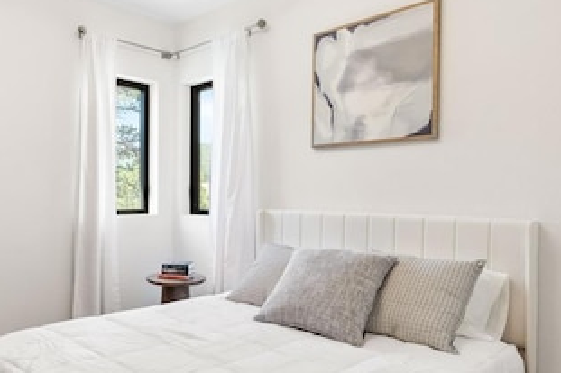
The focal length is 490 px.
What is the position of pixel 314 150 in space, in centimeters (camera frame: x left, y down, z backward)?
(-18, -23, -322)

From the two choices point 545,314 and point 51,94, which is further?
point 51,94

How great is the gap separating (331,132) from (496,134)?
0.87 m

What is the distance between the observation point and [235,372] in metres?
1.72

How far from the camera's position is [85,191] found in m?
3.27

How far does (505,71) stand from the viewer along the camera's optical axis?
260 centimetres

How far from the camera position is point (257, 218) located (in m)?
3.37

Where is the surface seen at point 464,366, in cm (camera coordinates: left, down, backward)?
(-65, 67, -200)

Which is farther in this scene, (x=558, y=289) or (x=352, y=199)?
(x=352, y=199)

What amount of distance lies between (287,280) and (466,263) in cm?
79

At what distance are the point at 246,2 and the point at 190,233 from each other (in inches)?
71.9

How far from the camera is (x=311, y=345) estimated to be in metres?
2.10

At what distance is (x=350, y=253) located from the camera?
2574 mm

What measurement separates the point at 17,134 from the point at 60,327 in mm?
1570

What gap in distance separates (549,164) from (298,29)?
1.62 metres

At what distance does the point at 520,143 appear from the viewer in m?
2.56

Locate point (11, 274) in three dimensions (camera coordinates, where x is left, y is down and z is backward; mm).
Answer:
(1793, 592, -2928)

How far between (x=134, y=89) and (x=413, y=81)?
217 centimetres

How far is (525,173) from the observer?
2539mm

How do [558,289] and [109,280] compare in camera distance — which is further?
[109,280]

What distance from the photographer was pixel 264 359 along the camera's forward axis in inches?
73.6
